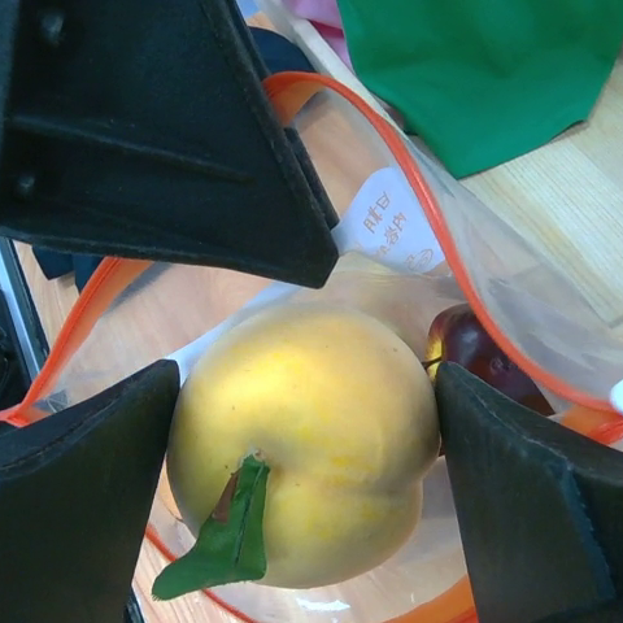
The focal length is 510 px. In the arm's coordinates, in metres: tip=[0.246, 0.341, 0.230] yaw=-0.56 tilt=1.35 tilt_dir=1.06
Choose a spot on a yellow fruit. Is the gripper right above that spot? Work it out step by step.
Yellow fruit: at (314, 388)
Spot straight below the gripper: (305, 374)
Error right in the image ≈ 0.010 m
Error up in the image ≈ -0.014 m
Image right, in the arm's axes = (cos(yaw), sin(yaw)) = (cos(-0.56), sin(-0.56)) = (0.847, -0.531)
Image up, in the arm's axes = (-sin(yaw), cos(yaw)) = (0.531, 0.847)
Move = error right * image right + error up * image up = 0.010 * (0.847, -0.531) + (-0.014) * (0.531, 0.847) = (0.001, -0.017) m
Target = tip + move = (0.246, 0.341) + (0.001, -0.017) = (0.247, 0.324) m
Distance to move = sqrt(0.001^2 + (-0.017)^2) = 0.017 m
Lined up (within 0.02 m)? 0.017 < 0.02, so yes
